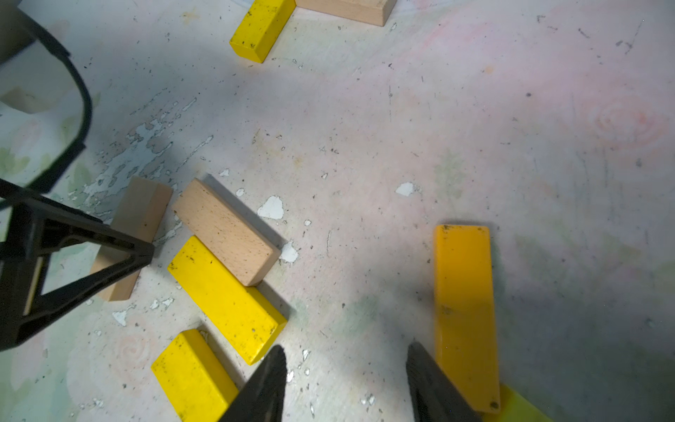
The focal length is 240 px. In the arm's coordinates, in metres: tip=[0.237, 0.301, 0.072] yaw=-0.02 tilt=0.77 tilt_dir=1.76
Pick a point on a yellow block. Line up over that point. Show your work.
Yellow block: at (240, 311)
Going straight down, the gripper lands at: (359, 330)
Error right in the picture ≈ -0.076 m
Error up in the picture ≈ 0.009 m
Picture right, in the arm's axes = (cos(yaw), sin(yaw)) = (cos(-0.02), sin(-0.02)) = (1.000, -0.020)
Picture up, in the arm's axes = (-sin(yaw), cos(yaw)) = (0.020, 1.000)
Move = error right * picture right + error up * picture up = -0.076 * (1.000, -0.020) + 0.009 * (0.020, 1.000) = (-0.076, 0.011) m
Goal = tip + move = (0.237, 0.301) + (-0.076, 0.011) = (0.161, 0.312) m
Distance to move = sqrt((-0.076)^2 + 0.011^2) = 0.077 m
Already lined up (within 0.02 m)? 0.077 >= 0.02, so no
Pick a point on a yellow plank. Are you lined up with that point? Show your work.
Yellow plank: at (200, 389)
Going straight down, the gripper lands at: (359, 330)
Error right in the picture ≈ -0.098 m
Error up in the picture ≈ -0.033 m
Picture right, in the arm's axes = (cos(yaw), sin(yaw)) = (cos(-0.02), sin(-0.02)) = (1.000, -0.020)
Picture up, in the arm's axes = (-sin(yaw), cos(yaw)) = (0.020, 1.000)
Move = error right * picture right + error up * picture up = -0.098 * (1.000, -0.020) + (-0.033) * (0.020, 1.000) = (-0.099, -0.031) m
Goal = tip + move = (0.237, 0.301) + (-0.099, -0.031) = (0.138, 0.270) m
Distance to move = sqrt((-0.099)^2 + (-0.031)^2) = 0.104 m
Lined up (within 0.02 m)? 0.104 >= 0.02, so no
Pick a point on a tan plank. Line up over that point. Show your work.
Tan plank: at (230, 238)
Going straight down, the gripper lands at: (359, 330)
Error right in the picture ≈ -0.089 m
Error up in the picture ≈ 0.055 m
Picture right, in the arm's axes = (cos(yaw), sin(yaw)) = (cos(-0.02), sin(-0.02)) = (1.000, -0.020)
Picture up, in the arm's axes = (-sin(yaw), cos(yaw)) = (0.020, 1.000)
Move = error right * picture right + error up * picture up = -0.089 * (1.000, -0.020) + 0.055 * (0.020, 1.000) = (-0.088, 0.057) m
Goal = tip + move = (0.237, 0.301) + (-0.088, 0.057) = (0.149, 0.358) m
Distance to move = sqrt((-0.088)^2 + 0.057^2) = 0.105 m
Already lined up (within 0.02 m)? 0.105 >= 0.02, so no
